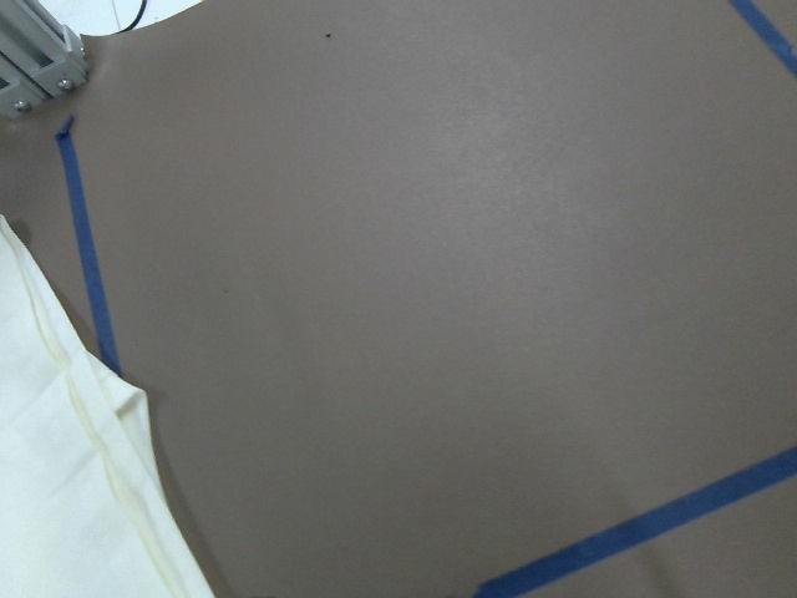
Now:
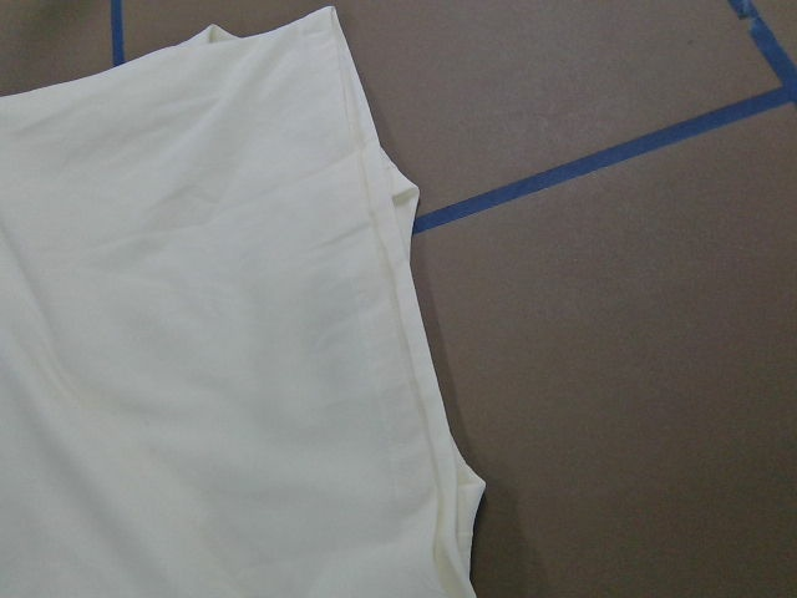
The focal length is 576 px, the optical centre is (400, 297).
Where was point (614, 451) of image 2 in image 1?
out of view
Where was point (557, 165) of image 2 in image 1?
[755, 458]
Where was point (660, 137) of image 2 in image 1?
out of view
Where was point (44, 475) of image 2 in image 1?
out of view
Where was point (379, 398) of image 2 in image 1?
out of view
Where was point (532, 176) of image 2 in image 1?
[725, 475]
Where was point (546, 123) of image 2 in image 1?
[724, 394]
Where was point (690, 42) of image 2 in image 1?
out of view
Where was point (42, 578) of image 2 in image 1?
out of view
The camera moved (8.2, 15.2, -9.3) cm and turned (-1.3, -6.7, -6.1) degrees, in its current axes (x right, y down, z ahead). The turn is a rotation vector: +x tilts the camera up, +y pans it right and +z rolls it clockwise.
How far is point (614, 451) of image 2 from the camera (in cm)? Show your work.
Same point in image 1: out of view, so can't triangulate
Depth ≈ 26.1 cm
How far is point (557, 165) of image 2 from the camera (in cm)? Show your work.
Same point in image 1: (755, 458)
Lens distortion: small
Corrected for the turn = (755, 458) rotated by (1.3, 6.7, 6.1) degrees = (832, 500)
Shift in y = 500 - 165 = 335 px
Pixels from centre = 500 - 297 = 203 px
Depth = (focal length × move down - pixels from centre × move ahead) / shift = (576 × 15.2 - 203 × (-9.3)) / 335 = (8755.2 - (-1887.9)) / 335 = 10643.1 / 335 = 31.8 cm
